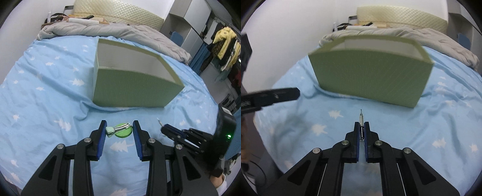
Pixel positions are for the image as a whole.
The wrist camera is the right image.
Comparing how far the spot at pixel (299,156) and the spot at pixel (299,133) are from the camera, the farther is the spot at pixel (299,133).
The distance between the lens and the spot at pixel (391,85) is 156 mm.
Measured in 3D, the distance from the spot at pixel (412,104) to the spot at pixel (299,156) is 244 mm.
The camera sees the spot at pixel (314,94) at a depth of 228 mm.
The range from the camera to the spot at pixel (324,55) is 155 mm.
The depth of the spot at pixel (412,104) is 167 mm.
